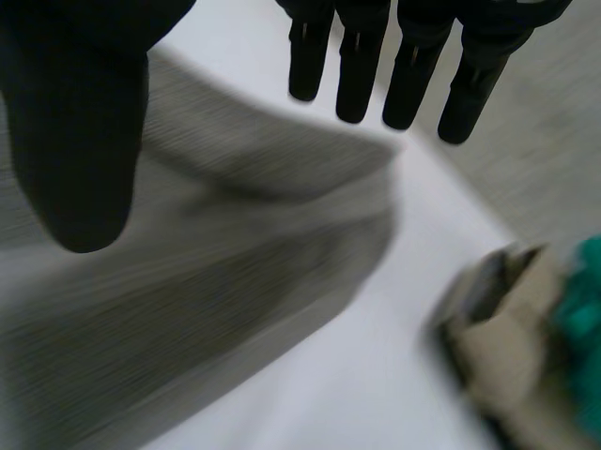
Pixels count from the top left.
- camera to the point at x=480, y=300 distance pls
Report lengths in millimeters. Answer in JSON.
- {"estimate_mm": 320}
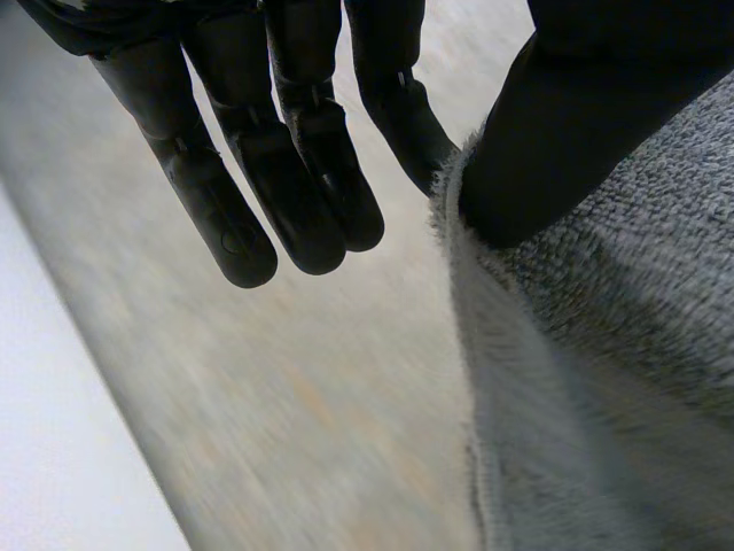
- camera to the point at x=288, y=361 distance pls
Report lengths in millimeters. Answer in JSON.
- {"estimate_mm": 620}
